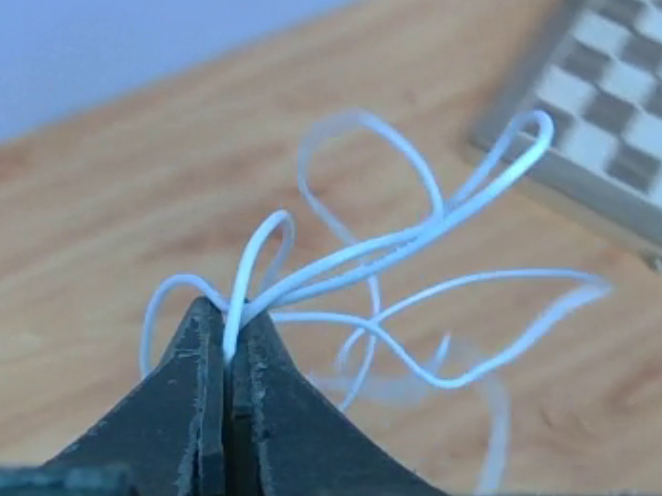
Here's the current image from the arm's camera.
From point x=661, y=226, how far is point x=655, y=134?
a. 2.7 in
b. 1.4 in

a.

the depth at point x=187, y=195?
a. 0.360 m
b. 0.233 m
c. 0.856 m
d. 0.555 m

d.

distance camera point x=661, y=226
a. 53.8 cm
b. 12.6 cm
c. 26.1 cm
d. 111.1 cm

a.

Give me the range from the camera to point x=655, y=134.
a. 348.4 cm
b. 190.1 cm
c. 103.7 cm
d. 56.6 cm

d.

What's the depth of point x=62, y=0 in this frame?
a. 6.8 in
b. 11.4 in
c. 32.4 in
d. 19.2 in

d.

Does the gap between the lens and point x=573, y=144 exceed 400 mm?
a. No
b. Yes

b.

